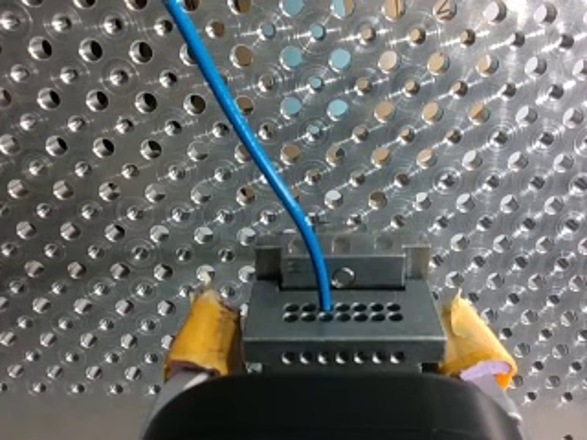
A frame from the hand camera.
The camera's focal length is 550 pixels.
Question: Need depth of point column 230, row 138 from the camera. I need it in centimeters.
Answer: 24 centimeters

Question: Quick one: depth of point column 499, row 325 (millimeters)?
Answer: 274 millimeters

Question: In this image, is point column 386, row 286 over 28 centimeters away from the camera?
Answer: No

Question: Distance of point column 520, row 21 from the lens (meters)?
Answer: 0.22 meters

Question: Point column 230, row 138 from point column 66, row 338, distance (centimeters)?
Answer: 14 centimeters

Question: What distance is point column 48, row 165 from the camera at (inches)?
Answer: 10 inches

